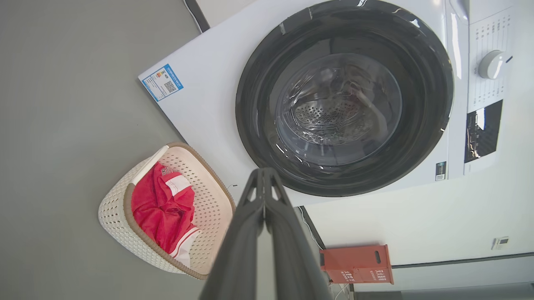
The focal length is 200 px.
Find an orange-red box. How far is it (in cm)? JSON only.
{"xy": [355, 265], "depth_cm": 152.3}
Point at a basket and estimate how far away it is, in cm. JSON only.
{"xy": [177, 155], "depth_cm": 50.6}
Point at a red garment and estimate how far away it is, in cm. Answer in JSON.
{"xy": [164, 194], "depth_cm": 47.0}
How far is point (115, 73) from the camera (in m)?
0.52
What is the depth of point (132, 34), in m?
0.59
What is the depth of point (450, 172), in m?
0.54
